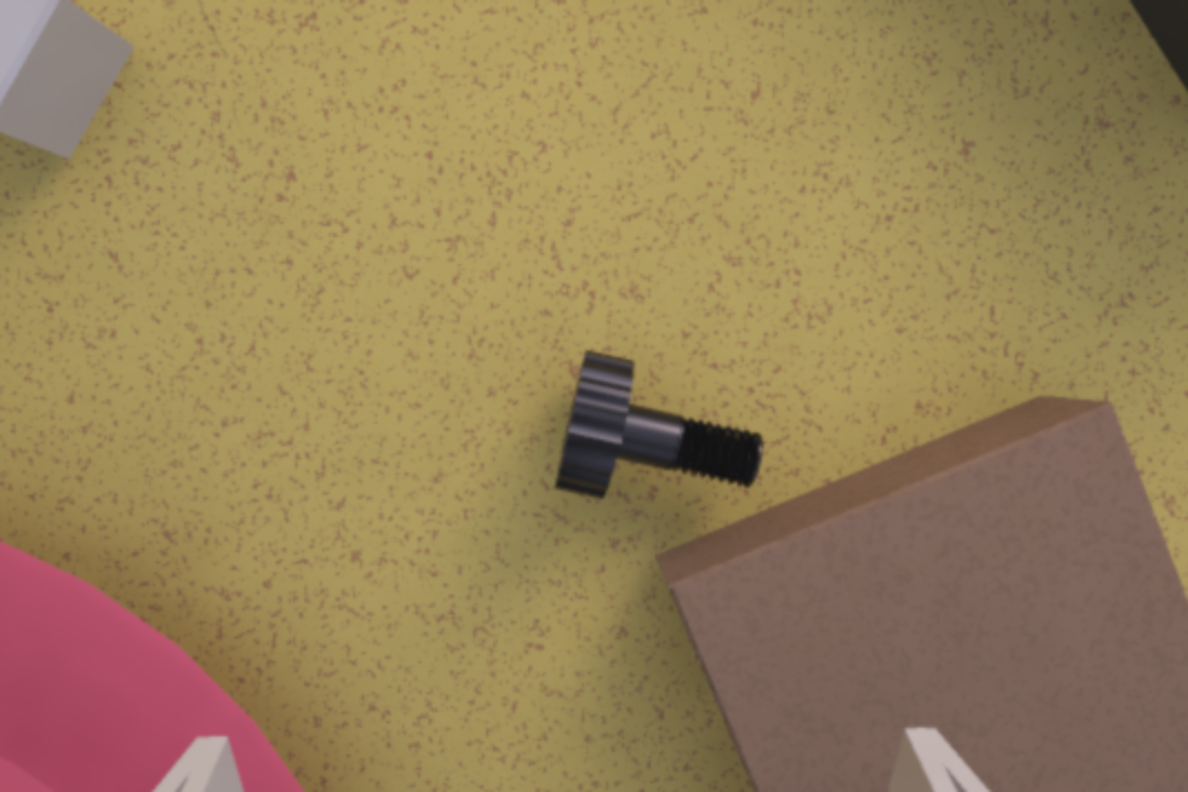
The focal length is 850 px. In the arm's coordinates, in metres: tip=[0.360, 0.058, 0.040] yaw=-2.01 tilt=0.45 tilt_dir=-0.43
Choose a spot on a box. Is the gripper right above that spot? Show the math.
Box: at (964, 624)
Spot straight below the gripper: (566, 589)
Offset right in the image: about 0.076 m
Offset up in the image: about -0.001 m
Image right, in the arm's axes = (cos(yaw), sin(yaw)) = (cos(-2.01), sin(-2.01)) = (-0.425, -0.905)
Image up, in the arm's axes = (-sin(yaw), cos(yaw)) = (0.905, -0.425)
Move = offset right * image right + offset up * image up = 0.076 * (-0.425, -0.905) + (-0.001) * (0.905, -0.425) = (-0.033, -0.068) m
Goal = tip + move = (0.360, 0.058) + (-0.033, -0.068) = (0.327, -0.010) m
Length of the move = sqrt((-0.033)^2 + (-0.068)^2) = 0.076 m
Lined up (within 0.02 m)? 0.076 >= 0.02, so no
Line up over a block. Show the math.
Block: at (3, 61)
Spot straight below the gripper: (566, 589)
Offset right in the image: about -0.102 m
Offset up in the image: about 0.107 m
Image right, in the arm's axes = (cos(yaw), sin(yaw)) = (cos(-2.01), sin(-2.01)) = (-0.425, -0.905)
Image up, in the arm's axes = (-sin(yaw), cos(yaw)) = (0.905, -0.425)
Move = offset right * image right + offset up * image up = -0.102 * (-0.425, -0.905) + 0.107 * (0.905, -0.425) = (0.140, 0.047) m
Goal = tip + move = (0.360, 0.058) + (0.140, 0.047) = (0.500, 0.105) m
Length of the move = sqrt(0.140^2 + 0.047^2) = 0.148 m
Lined up before moving (within 0.02 m)? 0.148 >= 0.02, so no
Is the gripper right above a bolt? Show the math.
Bolt: at (642, 435)
Spot straight below the gripper: (566, 589)
Offset right in the image: about 0.015 m
Offset up in the image: about 0.036 m
Image right, in the arm's axes = (cos(yaw), sin(yaw)) = (cos(-2.01), sin(-2.01)) = (-0.425, -0.905)
Image up, in the arm's axes = (-sin(yaw), cos(yaw)) = (0.905, -0.425)
Move = offset right * image right + offset up * image up = 0.015 * (-0.425, -0.905) + 0.036 * (0.905, -0.425) = (0.026, -0.029) m
Goal = tip + move = (0.360, 0.058) + (0.026, -0.029) = (0.386, 0.029) m
Length of the move = sqrt(0.026^2 + (-0.029)^2) = 0.039 m
Lined up (within 0.02 m)? 0.039 >= 0.02, so no
